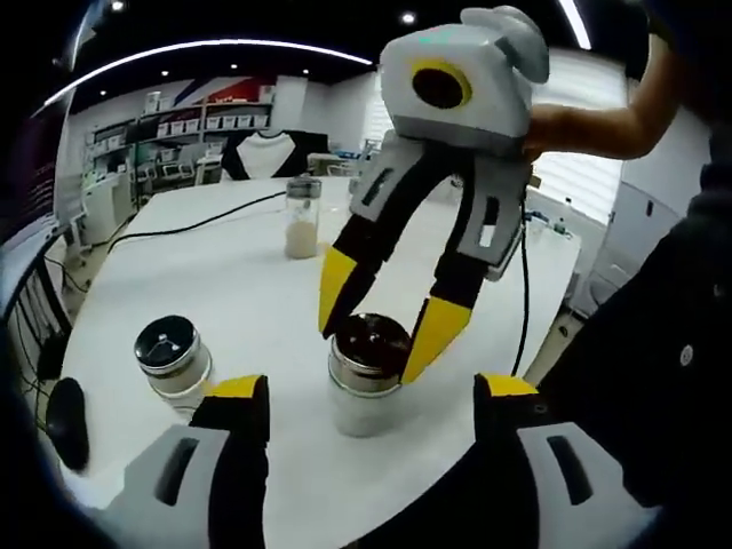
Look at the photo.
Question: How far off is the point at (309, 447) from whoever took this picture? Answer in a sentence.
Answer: It's 134 mm away.

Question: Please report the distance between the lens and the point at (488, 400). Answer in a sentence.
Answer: It's roughly 83 mm from the lens.

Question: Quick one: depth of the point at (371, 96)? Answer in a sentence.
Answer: The depth is 3452 mm.

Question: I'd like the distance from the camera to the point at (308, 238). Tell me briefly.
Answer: Estimated at 366 mm.

